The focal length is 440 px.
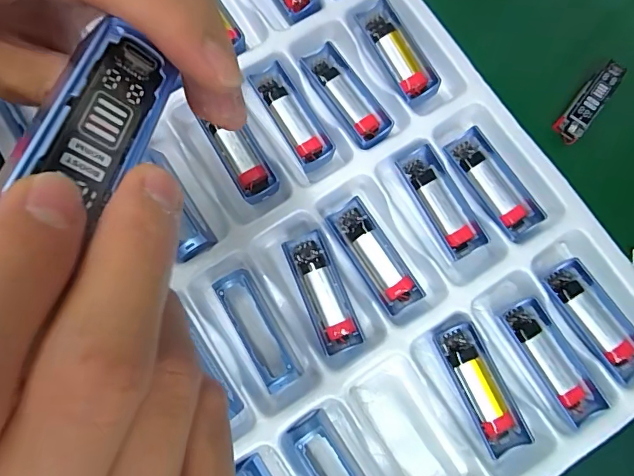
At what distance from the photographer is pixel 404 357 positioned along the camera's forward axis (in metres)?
0.284

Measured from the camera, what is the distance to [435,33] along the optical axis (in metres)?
0.332

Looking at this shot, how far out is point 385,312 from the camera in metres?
0.288

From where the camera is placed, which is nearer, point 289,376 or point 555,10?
point 289,376

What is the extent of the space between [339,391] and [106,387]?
22.3 cm

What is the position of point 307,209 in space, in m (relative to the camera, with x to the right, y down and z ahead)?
(-0.006, -0.020, 0.303)

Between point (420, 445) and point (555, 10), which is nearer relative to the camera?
point (420, 445)

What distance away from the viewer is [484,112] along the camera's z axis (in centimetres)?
32.0

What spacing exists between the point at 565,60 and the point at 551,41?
0.051 meters

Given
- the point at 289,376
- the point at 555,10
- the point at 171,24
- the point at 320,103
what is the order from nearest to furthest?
the point at 171,24
the point at 289,376
the point at 320,103
the point at 555,10

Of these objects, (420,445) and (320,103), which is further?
(320,103)

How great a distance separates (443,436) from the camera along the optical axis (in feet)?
0.938

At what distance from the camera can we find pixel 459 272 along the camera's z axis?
1.018 ft

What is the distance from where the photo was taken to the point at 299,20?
33.2cm

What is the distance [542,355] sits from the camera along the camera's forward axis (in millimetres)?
285

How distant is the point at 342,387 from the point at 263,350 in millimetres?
59

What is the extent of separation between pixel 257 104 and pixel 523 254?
20.8 cm

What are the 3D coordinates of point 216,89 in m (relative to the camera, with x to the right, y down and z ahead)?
(-0.027, -0.040, 0.121)

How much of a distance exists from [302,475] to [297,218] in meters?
0.164

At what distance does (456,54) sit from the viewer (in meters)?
0.329

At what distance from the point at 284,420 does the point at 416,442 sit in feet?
0.287

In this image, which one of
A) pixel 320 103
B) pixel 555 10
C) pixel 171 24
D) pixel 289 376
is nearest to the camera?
pixel 171 24

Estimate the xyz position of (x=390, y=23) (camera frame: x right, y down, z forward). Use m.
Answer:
(0.054, -0.159, 0.330)
